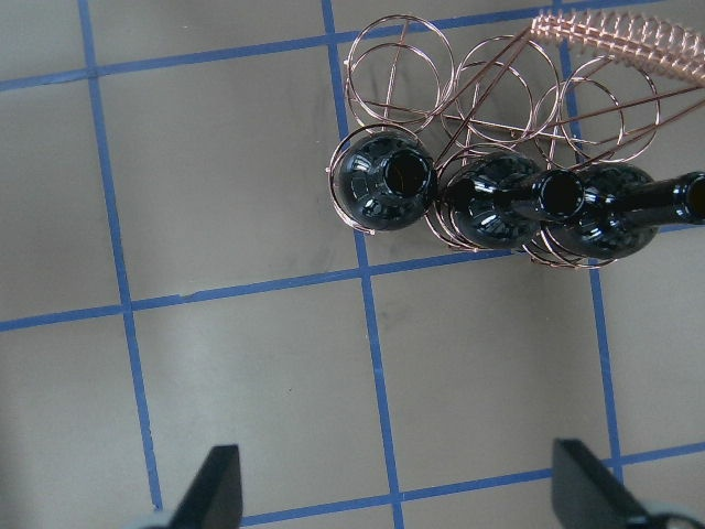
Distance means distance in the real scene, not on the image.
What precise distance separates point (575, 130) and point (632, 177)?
0.194 metres

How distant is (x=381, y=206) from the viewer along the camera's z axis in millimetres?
366

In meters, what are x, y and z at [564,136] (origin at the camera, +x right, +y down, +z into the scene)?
(0.212, -0.129, 0.524)

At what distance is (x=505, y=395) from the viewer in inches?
20.93

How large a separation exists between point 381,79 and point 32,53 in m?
0.350

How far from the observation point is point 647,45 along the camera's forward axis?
20.0 cm

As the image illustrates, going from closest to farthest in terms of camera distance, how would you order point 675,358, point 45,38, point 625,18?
point 625,18 < point 45,38 < point 675,358

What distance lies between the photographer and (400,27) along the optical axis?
0.517 metres

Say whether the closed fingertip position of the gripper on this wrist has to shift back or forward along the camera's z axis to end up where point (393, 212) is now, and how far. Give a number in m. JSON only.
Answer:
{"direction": "forward", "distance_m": 0.210}

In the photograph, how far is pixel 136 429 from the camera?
521 mm

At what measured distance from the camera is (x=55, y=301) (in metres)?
0.514

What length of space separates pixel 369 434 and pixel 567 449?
415 millimetres

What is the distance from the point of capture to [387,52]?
517mm

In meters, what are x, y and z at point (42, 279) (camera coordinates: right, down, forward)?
(-0.320, 0.018, 0.513)

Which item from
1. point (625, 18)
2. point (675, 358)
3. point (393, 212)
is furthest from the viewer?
point (675, 358)

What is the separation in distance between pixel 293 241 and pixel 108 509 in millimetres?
336

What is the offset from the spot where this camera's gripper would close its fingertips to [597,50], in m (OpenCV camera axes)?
(0.086, -0.146, 0.047)

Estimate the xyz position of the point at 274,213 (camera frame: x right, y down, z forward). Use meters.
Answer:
(-0.086, -0.049, 0.518)

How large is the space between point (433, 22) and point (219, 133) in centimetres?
24.5

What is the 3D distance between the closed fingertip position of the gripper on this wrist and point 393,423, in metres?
0.386

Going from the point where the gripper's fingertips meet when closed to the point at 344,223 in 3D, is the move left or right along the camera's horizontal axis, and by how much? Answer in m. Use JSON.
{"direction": "left", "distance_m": 0.026}

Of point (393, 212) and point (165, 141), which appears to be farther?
point (165, 141)

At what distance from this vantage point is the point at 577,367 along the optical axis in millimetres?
533

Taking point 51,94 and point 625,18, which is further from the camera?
point 51,94

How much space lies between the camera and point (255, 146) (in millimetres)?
515

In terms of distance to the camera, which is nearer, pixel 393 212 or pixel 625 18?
pixel 625 18

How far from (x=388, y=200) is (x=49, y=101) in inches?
15.00
